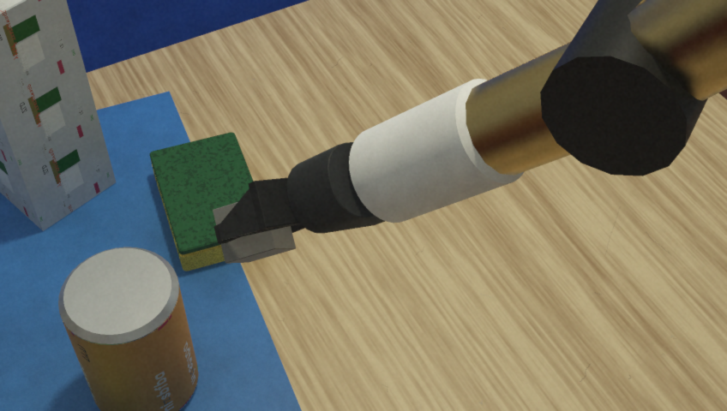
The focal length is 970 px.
Of the can at pixel [130, 330] and the sponge at pixel [198, 192], nearest the camera position is the can.
Of the surface at [592, 59] and the surface at [103, 297], nearest the camera position is the surface at [592, 59].
Of the surface at [107, 122] and the surface at [174, 345], nearest the camera position is the surface at [174, 345].
Of the surface at [177, 274] and the surface at [404, 108], nearest the camera position is the surface at [177, 274].
The surface at [149, 404] is at a depth of 64.1 centimetres.
